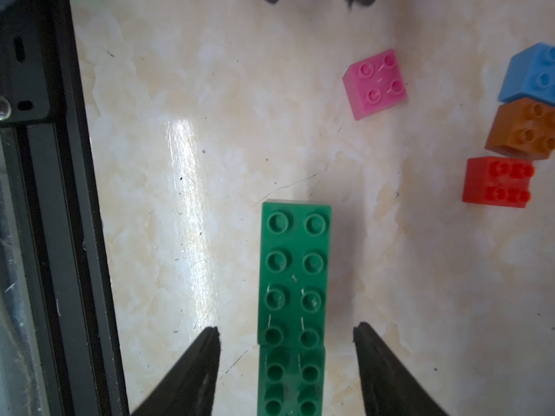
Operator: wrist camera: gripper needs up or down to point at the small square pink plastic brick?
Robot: up
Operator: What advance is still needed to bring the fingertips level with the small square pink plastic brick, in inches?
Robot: about 4 inches
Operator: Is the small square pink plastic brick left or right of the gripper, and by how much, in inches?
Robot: right 2 inches
